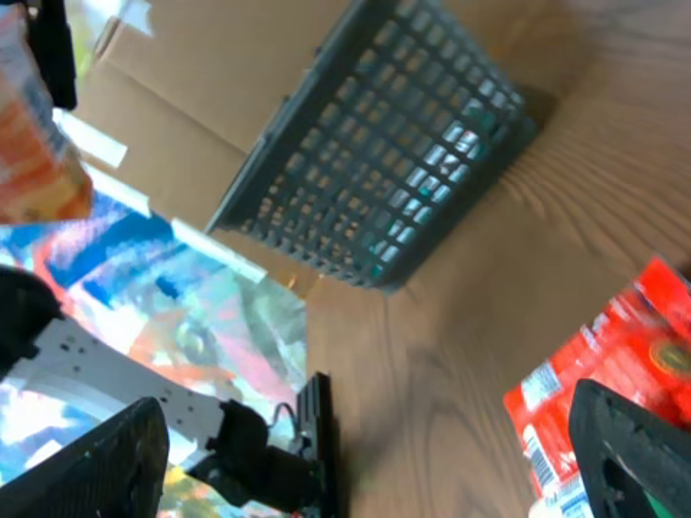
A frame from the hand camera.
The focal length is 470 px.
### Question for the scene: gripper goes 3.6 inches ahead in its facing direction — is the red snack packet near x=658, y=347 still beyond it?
Yes

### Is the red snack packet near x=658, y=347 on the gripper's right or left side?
Right

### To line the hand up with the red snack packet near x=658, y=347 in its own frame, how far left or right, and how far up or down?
Right: 7.3 inches, down: 3.8 inches

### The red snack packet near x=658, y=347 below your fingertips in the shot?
No

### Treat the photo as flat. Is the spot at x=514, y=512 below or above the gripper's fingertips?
Below

